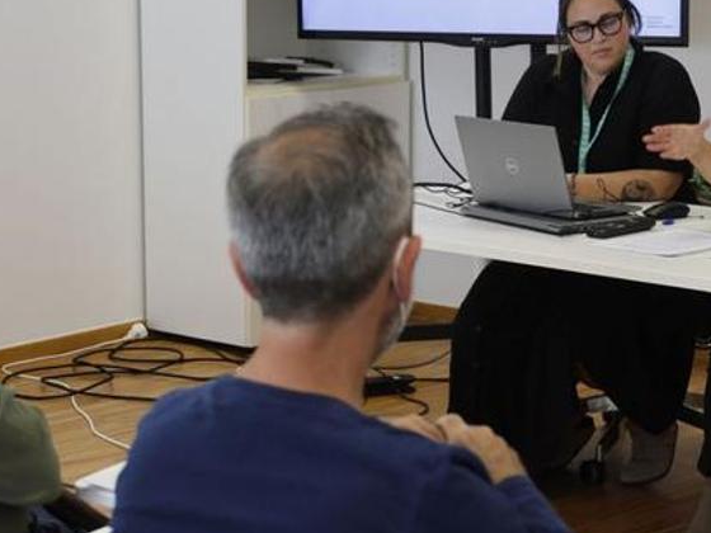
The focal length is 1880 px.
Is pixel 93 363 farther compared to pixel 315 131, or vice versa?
pixel 93 363

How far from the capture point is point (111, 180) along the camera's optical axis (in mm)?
6096

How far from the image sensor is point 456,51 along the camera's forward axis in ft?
20.3

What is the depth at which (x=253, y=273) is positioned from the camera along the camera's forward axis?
180cm

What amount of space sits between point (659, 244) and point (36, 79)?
269 centimetres

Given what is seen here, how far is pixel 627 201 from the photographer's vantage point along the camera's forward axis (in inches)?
167

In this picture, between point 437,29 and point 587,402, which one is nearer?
point 587,402

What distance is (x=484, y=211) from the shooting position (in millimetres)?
4065

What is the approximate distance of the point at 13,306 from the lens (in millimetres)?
5862

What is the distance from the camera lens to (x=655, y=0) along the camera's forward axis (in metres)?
5.19

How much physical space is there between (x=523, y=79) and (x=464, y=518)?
2.97m

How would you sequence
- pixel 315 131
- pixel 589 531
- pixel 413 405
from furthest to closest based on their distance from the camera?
pixel 413 405, pixel 589 531, pixel 315 131

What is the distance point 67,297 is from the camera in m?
6.03

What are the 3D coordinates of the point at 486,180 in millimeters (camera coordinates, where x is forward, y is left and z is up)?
(4096, -287, 187)

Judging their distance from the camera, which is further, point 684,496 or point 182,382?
point 182,382

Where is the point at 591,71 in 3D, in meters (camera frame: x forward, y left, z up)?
(4.35, -0.55, 0.45)

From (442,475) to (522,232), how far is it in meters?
2.26

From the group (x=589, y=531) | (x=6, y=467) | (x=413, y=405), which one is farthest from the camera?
(x=413, y=405)

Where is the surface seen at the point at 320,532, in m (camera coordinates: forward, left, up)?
(1.66, 0.03, -0.23)

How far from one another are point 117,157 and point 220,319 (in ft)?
2.07

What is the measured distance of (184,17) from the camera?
5.90 metres

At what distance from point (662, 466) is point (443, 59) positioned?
83.5 inches

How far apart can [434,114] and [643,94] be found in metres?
2.03
